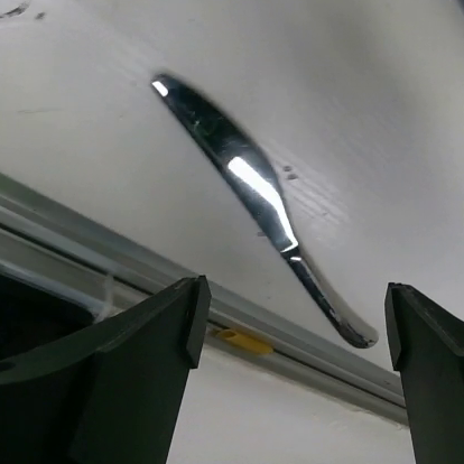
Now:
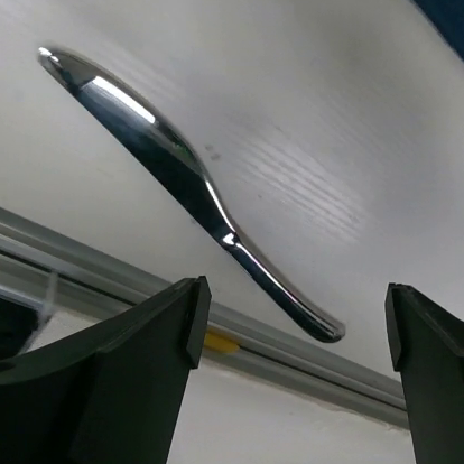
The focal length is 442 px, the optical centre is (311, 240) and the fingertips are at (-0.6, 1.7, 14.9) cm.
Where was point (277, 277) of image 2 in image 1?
[325, 287]
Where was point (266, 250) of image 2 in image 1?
[320, 263]
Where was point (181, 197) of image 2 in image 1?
[254, 212]
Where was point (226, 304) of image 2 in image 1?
[275, 310]
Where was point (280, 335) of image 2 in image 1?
[315, 340]
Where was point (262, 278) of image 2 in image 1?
[313, 289]
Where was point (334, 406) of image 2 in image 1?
[354, 407]
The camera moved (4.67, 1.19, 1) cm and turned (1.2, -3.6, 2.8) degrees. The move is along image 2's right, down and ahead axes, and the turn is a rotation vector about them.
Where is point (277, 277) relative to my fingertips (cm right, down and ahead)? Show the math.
Match in image 1: (325, 287)
Lens distortion: small
Corrected for the turn = (325, 287) rotated by (-1.2, 3.6, -2.8) degrees = (355, 295)
Parallax in x = 355 − 277 = 78 px
Pixels from centre = 355 − 311 = 44 px
Depth = (focal length × move right − pixels from centre × move ahead) ÷ parallax = (442 × 4.67 − 44 × 1) ÷ 78 = (2064.14 − 44) ÷ 78 = 2020.14 ÷ 78 = 25.9 cm
Right of the camera = (x − centre x) × depth ÷ focal length = (277 − 311) × 25.9 ÷ 442 = -2.0 cm
Down from the camera = (y − centre y) × depth ÷ focal length = (277 − 240) × 25.9 ÷ 442 = 2.2 cm
From the fingertips = (right, down, depth) − fingertips = (-2.0, 2.2, 25.9) − (-0.6, 1.7, 14.9) = (-1.4, 0.5, 11.0) cm
Is that point where the fingertips would close? no
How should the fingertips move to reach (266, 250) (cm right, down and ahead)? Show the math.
Match in image 1: (320, 263)
Lens distortion: small
Corrected for the turn = (320, 263) rotated by (-1.2, 3.6, -2.8) degrees = (349, 271)
Parallax in x = 349 − 266 = 83 px
Pixels from centre = 349 − 311 = 38 px
Depth = (focal length × move right − pixels from centre × move ahead) ÷ parallax = (442 × 4.67 − 38 × 1) ÷ 83 = (2064.14 − 38) ÷ 83 = 2026.14 ÷ 83 = 24.4 cm
Right of the camera = (x − centre x) × depth ÷ focal length = (266 − 311) × 24.4 ÷ 442 = -2.5 cm
Down from the camera = (y − centre y) × depth ÷ focal length = (250 − 240) × 24.4 ÷ 442 = 0.6 cm
From the fingertips = (right, down, depth) − fingertips = (-2.5, 0.6, 24.4) − (-0.6, 1.7, 14.9) = (-1.9, -1.1, 9.5) cm
Is that point where the fingertips would close? no
